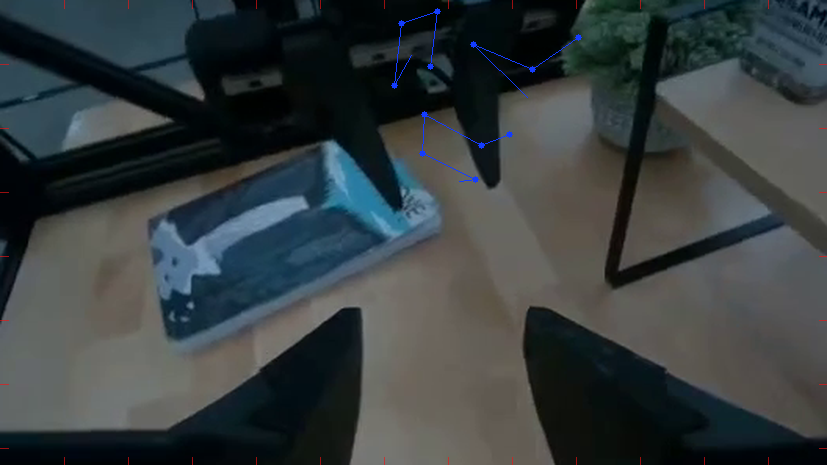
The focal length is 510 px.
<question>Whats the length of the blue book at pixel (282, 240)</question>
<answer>approximately 21.6cm</answer>
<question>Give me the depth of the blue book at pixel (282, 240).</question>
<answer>approximately 39.9cm</answer>
